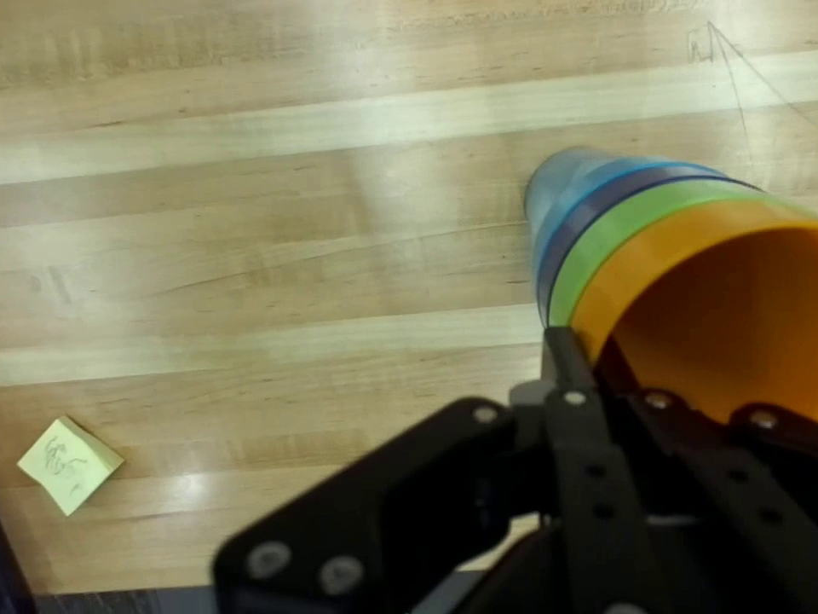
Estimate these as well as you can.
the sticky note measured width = 5cm
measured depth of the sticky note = 42cm
